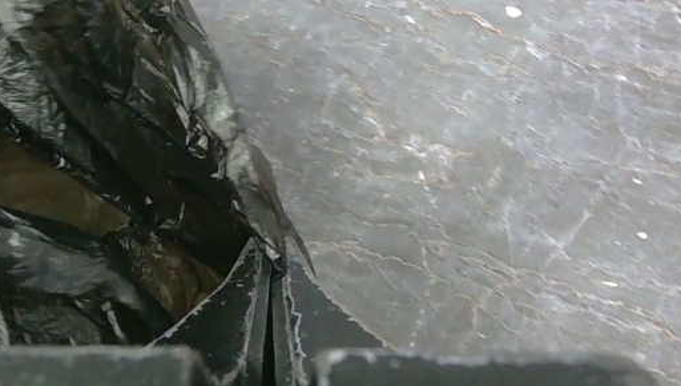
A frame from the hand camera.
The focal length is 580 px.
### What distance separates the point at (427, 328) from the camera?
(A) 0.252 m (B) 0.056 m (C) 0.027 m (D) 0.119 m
A

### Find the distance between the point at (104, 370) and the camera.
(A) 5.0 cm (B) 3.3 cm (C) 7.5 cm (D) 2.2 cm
B

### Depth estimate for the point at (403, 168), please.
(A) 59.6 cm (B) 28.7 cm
B

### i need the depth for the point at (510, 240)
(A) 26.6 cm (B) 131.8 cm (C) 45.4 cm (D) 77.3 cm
A

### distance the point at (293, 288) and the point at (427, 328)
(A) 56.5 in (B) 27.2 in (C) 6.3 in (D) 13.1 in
C

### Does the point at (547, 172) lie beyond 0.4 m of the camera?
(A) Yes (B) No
B

